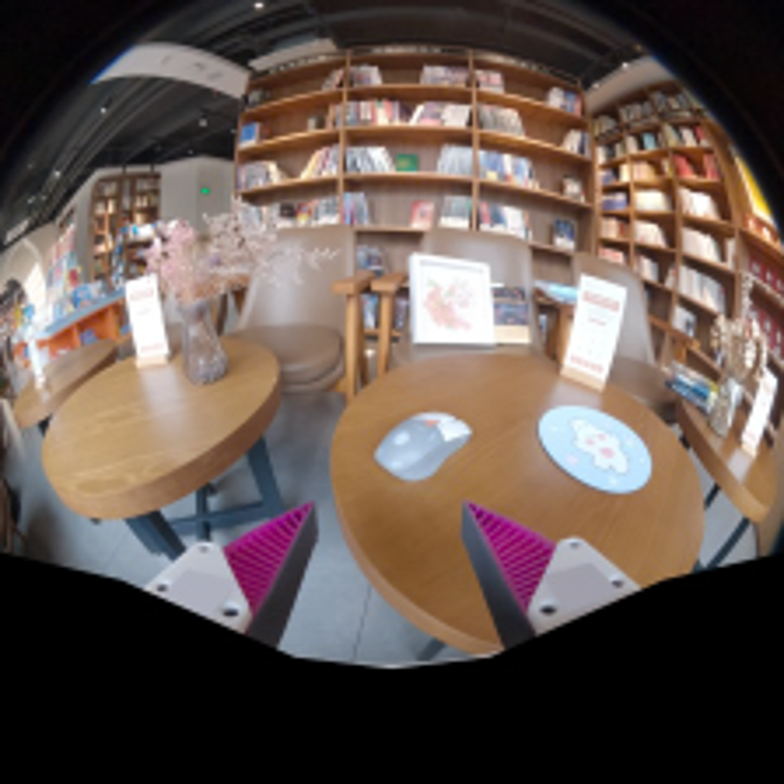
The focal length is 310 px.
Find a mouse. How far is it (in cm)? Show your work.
Location: (421, 446)
Opposite edges: (403, 424), (440, 461)
Apparent size = sqrt((440 - 403)^2 + (461 - 424)^2) = 52 px
True size ≈ 5.9 cm
Depth = focal length * true size / apparent size = 310 * 5.9 / 52 = 35.2 cm
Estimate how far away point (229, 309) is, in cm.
139.3
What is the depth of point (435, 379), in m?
0.53
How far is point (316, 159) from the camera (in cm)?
156.1
